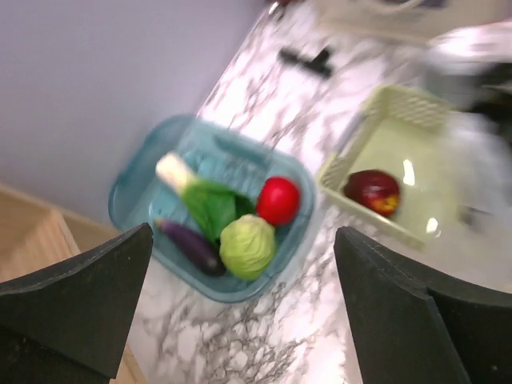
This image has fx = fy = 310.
Q: Between the tomato at 278,200 and the eggplant, which has the smaller pixel column number, counting from the image's left edge: the eggplant or the tomato at 278,200? Return JSON.
A: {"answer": "the eggplant"}
Q: If things can only be pushed leftward in the camera's view, which of the eggplant or the tomato at 278,200 should be pushed to widen the gap between them? Return JSON.
A: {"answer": "the eggplant"}
